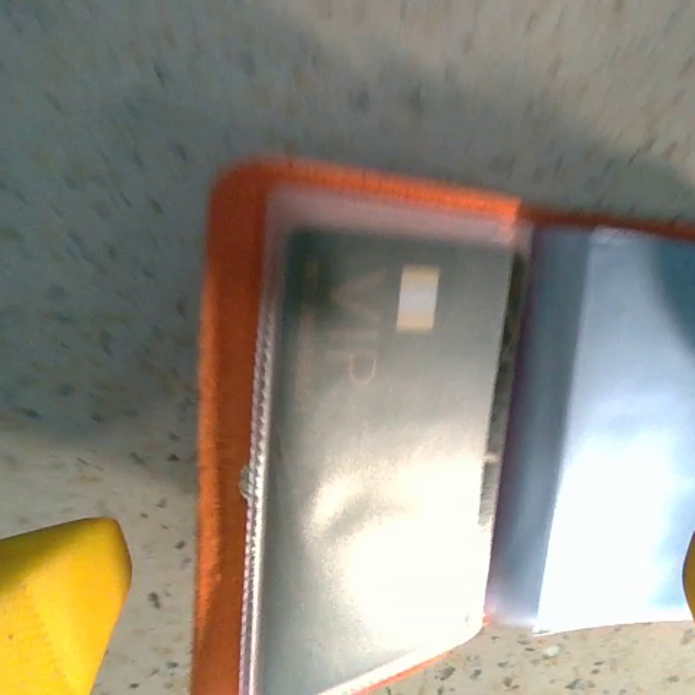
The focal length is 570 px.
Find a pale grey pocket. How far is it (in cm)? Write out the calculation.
Position in the image: (650, 420)
Endpoints: (613, 625), (662, 237)
Apparent size = √((662 − 613)² + (625 − 237)²) = 391 px
Actual size ≈ 9.5 cm
Distance = focal length × actual size / apparent size = 570 × 9.5 / 391 = 13.8 cm
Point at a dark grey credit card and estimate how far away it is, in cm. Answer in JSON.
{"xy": [382, 435], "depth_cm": 10.1}
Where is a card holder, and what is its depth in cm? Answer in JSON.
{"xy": [230, 435], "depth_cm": 9.0}
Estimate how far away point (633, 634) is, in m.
0.158
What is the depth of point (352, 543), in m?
0.100
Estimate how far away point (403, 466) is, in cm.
10.4
